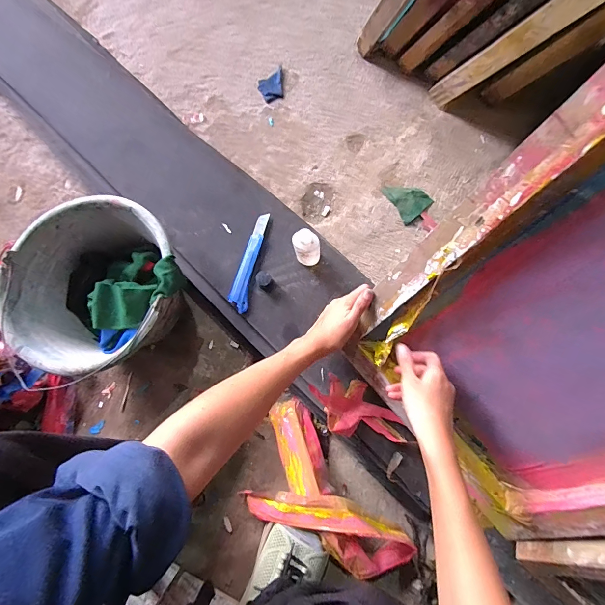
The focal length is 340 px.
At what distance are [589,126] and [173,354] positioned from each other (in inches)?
23.82

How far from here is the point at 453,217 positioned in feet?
1.139

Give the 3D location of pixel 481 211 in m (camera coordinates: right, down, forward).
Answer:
(0.171, -0.087, 0.327)

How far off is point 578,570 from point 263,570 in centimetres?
38.6

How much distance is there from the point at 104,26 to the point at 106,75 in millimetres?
168

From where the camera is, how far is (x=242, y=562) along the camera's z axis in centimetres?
52.8

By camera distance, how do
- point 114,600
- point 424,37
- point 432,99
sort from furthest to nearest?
point 432,99 → point 424,37 → point 114,600

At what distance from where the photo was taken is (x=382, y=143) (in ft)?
2.256

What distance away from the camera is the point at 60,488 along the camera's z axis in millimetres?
215

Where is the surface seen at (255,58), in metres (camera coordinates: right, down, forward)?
(-0.102, -0.527, 0.739)

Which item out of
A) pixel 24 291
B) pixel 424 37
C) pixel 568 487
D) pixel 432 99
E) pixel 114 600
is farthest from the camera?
pixel 432 99

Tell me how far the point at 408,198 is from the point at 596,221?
375mm

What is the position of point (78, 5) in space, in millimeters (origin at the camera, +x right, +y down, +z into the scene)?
(-498, -661, 761)

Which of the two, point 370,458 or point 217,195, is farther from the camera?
point 217,195

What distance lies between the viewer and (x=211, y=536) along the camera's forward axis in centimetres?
53.7

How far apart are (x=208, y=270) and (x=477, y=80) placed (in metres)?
0.574

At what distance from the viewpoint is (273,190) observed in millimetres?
674

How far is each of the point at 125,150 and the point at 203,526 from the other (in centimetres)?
65.6

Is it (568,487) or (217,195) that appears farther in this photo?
(217,195)

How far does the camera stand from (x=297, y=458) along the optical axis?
52.1 centimetres

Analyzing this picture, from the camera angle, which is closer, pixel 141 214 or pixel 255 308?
pixel 141 214

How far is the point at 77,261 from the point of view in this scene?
1.809ft

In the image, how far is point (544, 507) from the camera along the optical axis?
1.373ft
